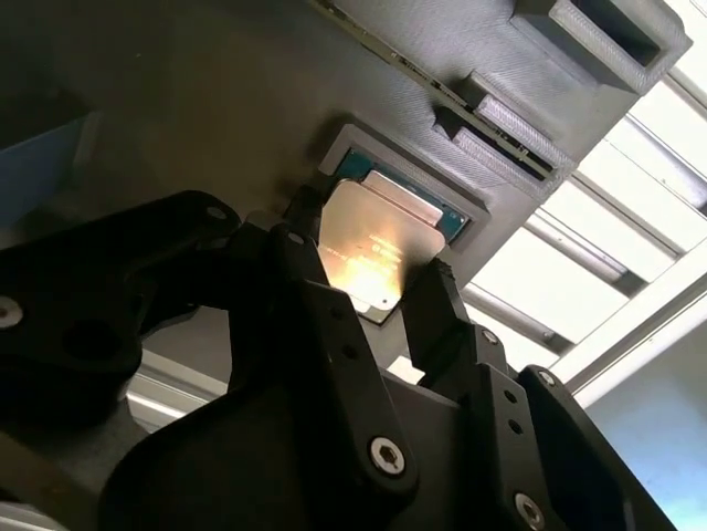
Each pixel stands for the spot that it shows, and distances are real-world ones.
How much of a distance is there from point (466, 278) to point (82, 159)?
0.474ft

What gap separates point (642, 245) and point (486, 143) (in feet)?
0.317

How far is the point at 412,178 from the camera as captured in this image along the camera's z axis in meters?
0.140

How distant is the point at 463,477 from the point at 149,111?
0.136 meters

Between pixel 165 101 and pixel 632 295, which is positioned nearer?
pixel 165 101

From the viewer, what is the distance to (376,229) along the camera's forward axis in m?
0.146

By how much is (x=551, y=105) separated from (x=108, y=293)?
13.2 centimetres

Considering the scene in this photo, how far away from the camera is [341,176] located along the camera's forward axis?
0.138 metres

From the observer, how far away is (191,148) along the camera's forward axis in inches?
5.69

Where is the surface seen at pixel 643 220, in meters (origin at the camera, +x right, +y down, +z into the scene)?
(0.112, -0.017, 0.166)

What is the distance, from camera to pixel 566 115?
13.7 centimetres

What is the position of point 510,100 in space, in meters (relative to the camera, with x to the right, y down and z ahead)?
(0.048, -0.050, 0.133)

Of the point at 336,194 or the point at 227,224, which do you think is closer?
the point at 227,224

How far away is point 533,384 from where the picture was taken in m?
0.110

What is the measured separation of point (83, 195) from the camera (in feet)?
0.504

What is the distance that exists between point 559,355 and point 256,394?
0.566ft

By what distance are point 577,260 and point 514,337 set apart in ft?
0.145

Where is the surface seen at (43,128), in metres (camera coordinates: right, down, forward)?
(-0.086, -0.038, 0.121)

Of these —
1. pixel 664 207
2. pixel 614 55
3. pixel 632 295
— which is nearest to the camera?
pixel 614 55

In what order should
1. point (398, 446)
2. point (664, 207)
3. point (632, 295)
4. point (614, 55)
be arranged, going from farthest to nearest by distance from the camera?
1. point (632, 295)
2. point (664, 207)
3. point (614, 55)
4. point (398, 446)

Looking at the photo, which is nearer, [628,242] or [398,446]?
[398,446]

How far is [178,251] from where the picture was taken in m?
0.093

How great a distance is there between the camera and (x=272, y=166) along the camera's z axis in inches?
5.82
